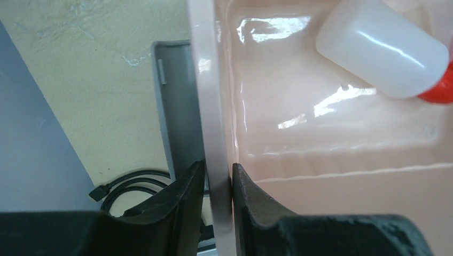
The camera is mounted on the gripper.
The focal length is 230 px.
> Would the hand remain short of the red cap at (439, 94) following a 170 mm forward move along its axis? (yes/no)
no
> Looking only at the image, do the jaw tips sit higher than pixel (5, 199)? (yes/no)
yes
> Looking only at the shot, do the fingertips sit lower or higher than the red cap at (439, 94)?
lower
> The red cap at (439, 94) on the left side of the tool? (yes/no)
no
